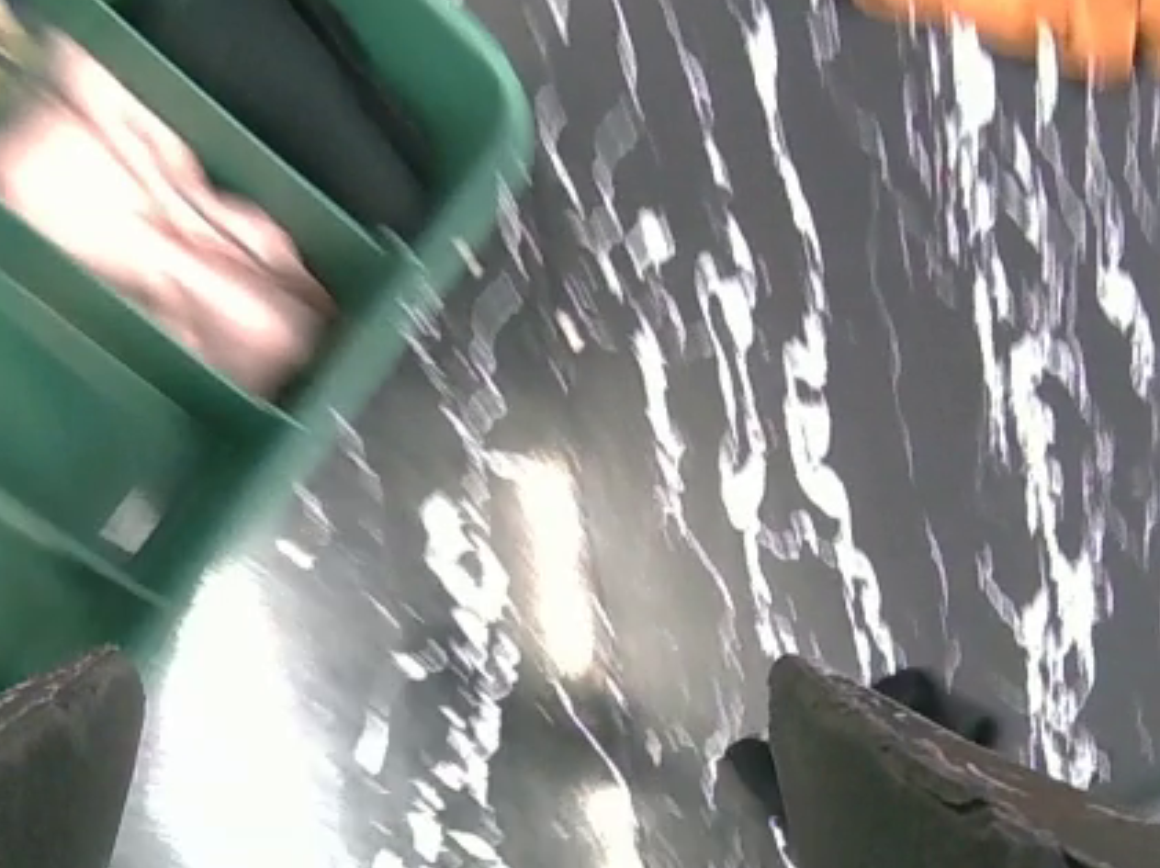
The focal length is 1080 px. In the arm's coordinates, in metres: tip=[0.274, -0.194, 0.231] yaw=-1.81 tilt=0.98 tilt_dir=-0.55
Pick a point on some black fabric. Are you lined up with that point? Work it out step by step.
Black fabric: at (268, 48)
Going straight down, the gripper lands at: (181, 612)
Offset right in the image ≈ 0.008 m
Offset up in the image ≈ 0.158 m
Image right, in the arm's axes = (cos(yaw), sin(yaw)) = (cos(-1.81), sin(-1.81)) = (-0.237, -0.972)
Image up, in the arm's axes = (-sin(yaw), cos(yaw)) = (0.972, -0.237)
Move = offset right × image right + offset up × image up = 0.008 × (-0.237, -0.972) + 0.158 × (0.972, -0.237) = (0.152, -0.045) m
Target = tip + move = (0.274, -0.194) + (0.152, -0.045) = (0.426, -0.239) m
Length of the move = √(0.152² + (-0.045)²) = 0.159 m
Lined up (within 0.02 m)? 0.159 ≥ 0.02, so no
